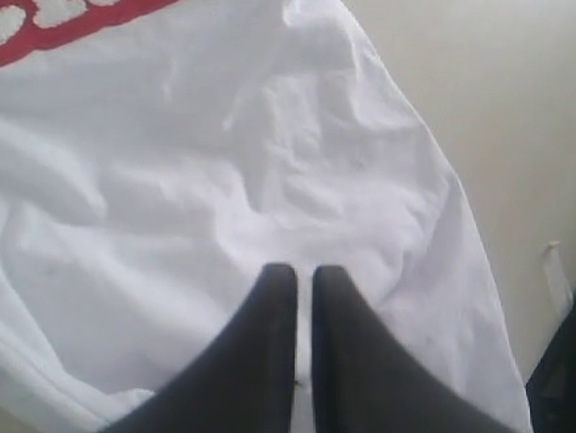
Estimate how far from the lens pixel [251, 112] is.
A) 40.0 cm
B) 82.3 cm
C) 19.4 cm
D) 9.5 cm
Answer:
A)
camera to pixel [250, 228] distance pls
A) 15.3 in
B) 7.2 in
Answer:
A)
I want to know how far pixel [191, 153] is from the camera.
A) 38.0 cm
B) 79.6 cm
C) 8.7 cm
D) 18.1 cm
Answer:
A)
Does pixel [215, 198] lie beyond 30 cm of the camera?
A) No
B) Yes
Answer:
B)
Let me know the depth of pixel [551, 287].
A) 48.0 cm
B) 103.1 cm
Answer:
A)
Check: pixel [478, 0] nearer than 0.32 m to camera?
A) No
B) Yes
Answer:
A)
